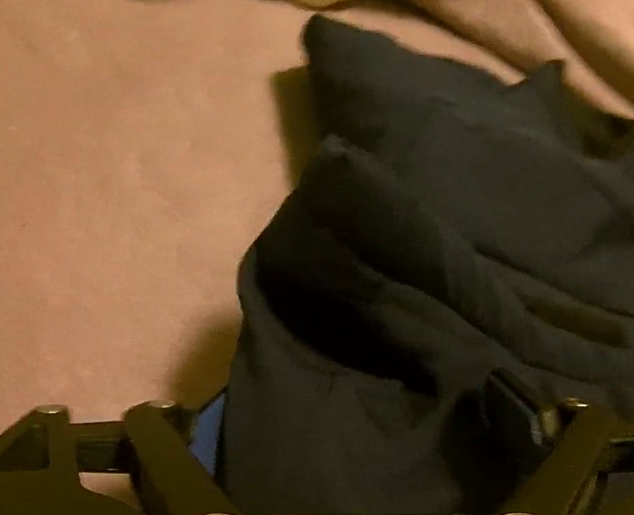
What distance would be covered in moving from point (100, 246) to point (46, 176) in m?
0.045

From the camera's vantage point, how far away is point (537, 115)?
349mm

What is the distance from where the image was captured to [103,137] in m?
0.233

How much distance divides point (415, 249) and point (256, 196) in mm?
119

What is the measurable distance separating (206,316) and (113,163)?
89 millimetres

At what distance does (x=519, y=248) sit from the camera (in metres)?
0.229

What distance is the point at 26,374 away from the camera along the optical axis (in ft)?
0.516

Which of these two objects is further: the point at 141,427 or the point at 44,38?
the point at 44,38

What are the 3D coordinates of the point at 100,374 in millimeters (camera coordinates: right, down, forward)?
(-79, 42, 171)

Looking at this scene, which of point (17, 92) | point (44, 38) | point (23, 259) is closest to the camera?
point (23, 259)

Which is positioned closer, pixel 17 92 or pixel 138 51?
pixel 17 92

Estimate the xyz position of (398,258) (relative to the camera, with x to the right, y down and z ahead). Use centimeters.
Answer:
(2.5, 0.0, 15.5)

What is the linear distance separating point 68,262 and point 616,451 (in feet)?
0.636

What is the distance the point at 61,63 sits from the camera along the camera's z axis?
25.0 cm

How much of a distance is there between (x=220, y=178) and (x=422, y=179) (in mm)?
99

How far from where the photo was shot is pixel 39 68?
241mm

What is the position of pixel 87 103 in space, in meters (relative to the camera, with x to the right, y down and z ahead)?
(-0.122, -0.080, 0.242)

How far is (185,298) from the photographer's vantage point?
204 millimetres

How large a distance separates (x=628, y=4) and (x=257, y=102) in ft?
1.576

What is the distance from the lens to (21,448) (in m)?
0.080

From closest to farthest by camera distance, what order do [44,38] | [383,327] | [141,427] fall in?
[141,427], [383,327], [44,38]

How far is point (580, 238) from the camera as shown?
0.818ft
